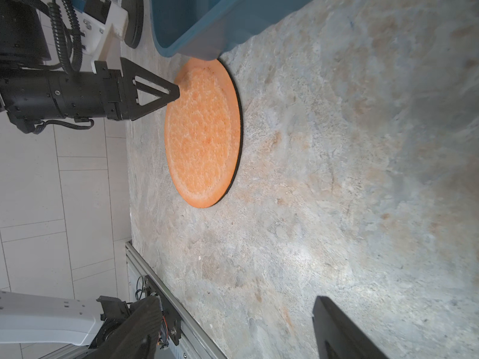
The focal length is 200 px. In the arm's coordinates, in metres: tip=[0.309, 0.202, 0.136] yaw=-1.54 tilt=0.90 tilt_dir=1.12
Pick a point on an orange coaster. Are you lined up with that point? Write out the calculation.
Orange coaster: at (202, 116)
Spot straight below the gripper: (342, 242)
Gap right in the picture ≈ -0.207 m
Gap up in the picture ≈ 0.133 m
Picture right, in the arm's axes = (cos(yaw), sin(yaw)) = (cos(-1.54), sin(-1.54)) = (0.031, -1.000)
Picture up, in the arm's axes = (-sin(yaw), cos(yaw)) = (1.000, 0.031)
Move = gap right * picture right + gap up * picture up = -0.207 * (0.031, -1.000) + 0.133 * (1.000, 0.031) = (0.127, 0.211) m
Goal = tip + move = (0.309, 0.202) + (0.127, 0.211) = (0.436, 0.413) m
Length of the move = sqrt(0.127^2 + 0.211^2) = 0.246 m
Lined up (within 0.02 m)? 0.246 >= 0.02, so no
